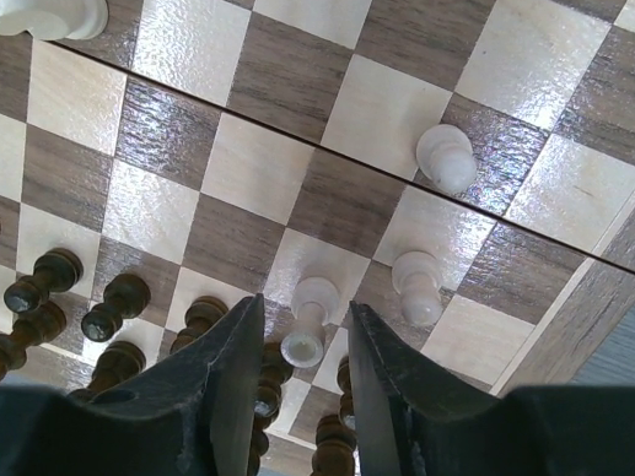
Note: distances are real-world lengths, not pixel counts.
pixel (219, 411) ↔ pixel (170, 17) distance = 11 centimeters.
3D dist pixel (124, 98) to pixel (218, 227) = 5 centimeters.
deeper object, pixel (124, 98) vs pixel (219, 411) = Pixel (124, 98).
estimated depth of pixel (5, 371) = 16 centimeters.
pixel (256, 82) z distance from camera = 14 centimeters.
